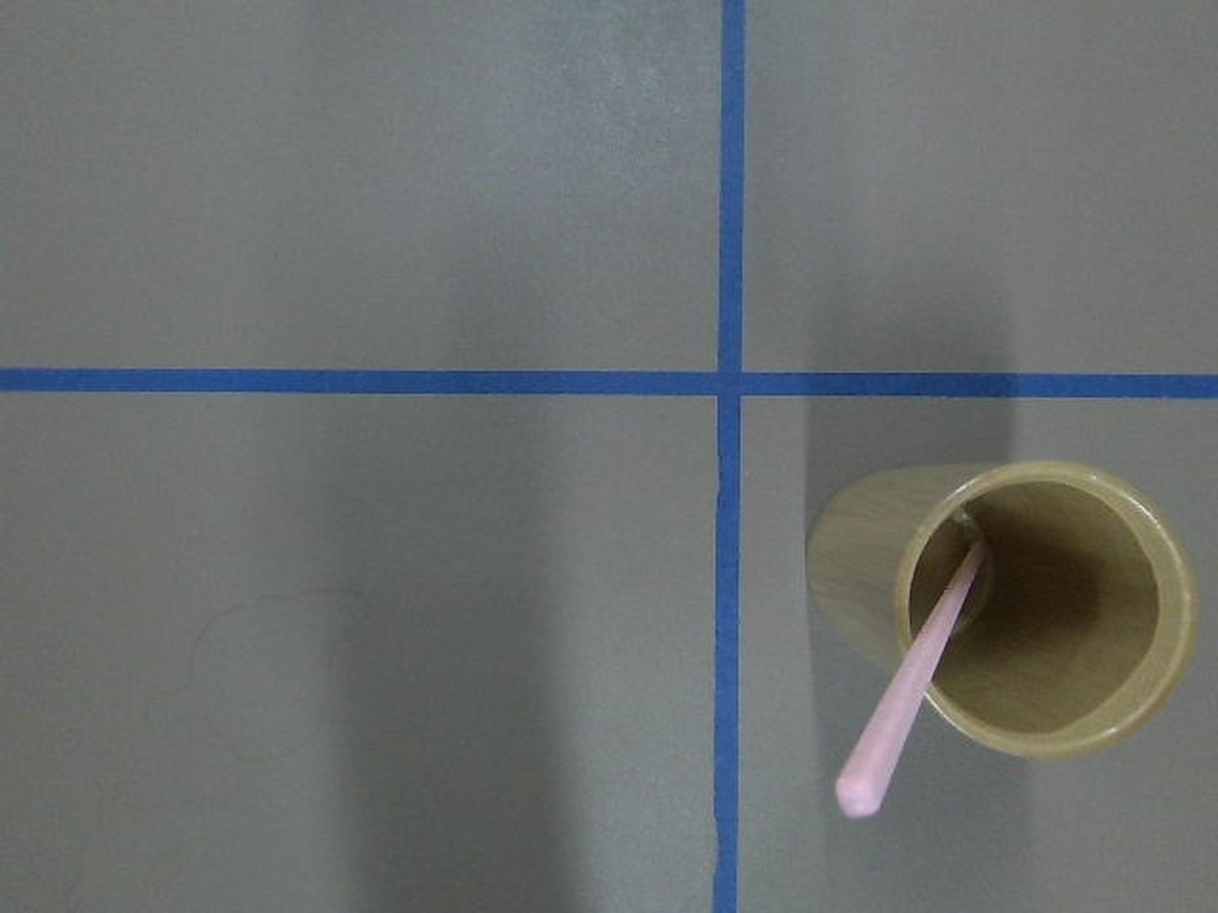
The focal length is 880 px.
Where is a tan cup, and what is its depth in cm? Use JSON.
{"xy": [1072, 641], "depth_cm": 27.9}
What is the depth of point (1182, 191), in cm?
36.3
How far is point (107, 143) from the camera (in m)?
0.380
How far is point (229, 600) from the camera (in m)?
0.371
